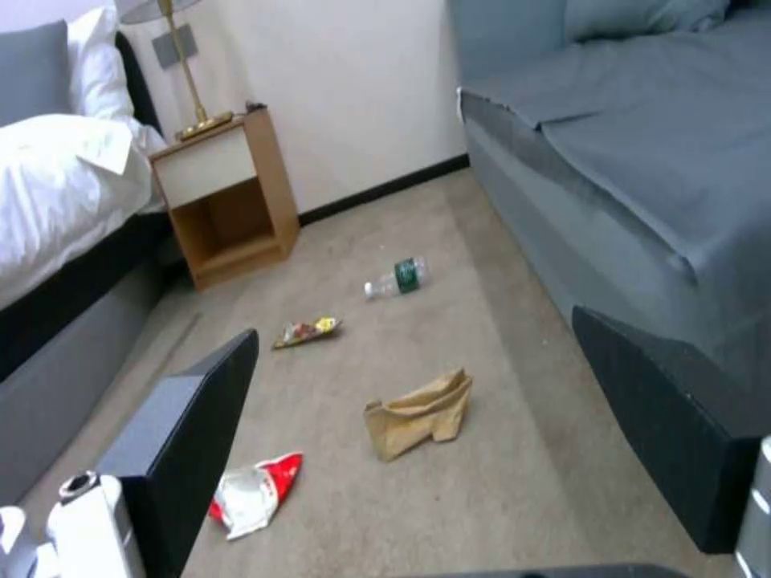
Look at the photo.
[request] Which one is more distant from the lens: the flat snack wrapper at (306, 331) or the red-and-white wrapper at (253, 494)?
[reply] flat snack wrapper
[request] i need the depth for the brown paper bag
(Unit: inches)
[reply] 26.1
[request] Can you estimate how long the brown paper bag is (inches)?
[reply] 6.8
